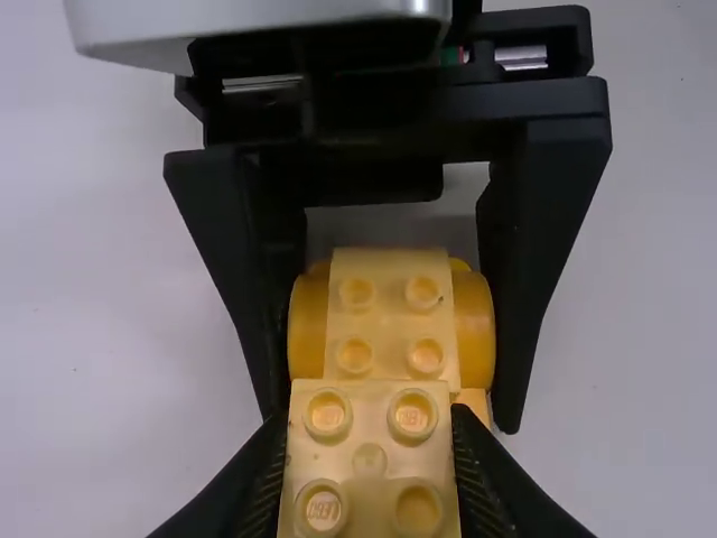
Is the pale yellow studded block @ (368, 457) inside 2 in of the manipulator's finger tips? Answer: Yes
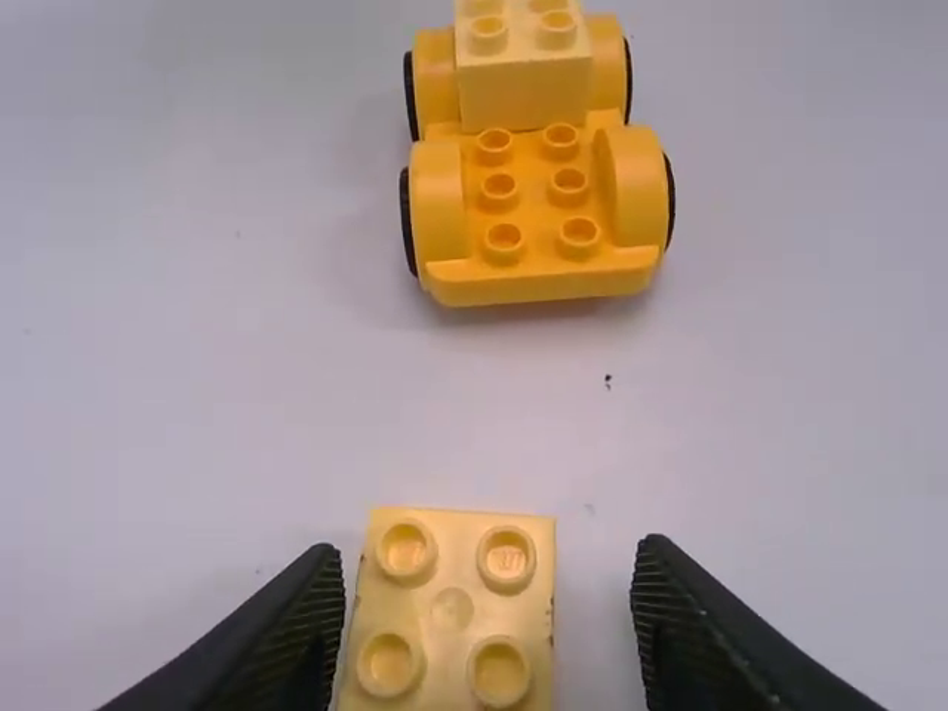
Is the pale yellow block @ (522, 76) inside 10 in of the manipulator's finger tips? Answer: Yes
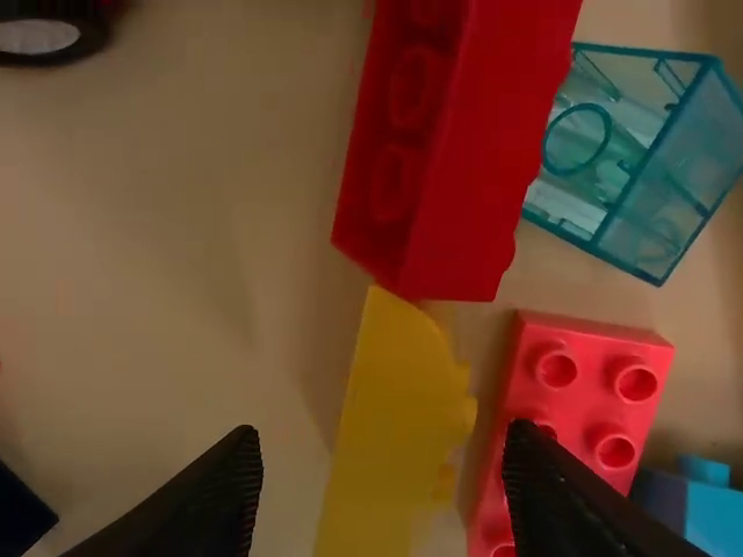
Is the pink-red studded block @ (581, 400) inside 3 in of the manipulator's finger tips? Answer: Yes
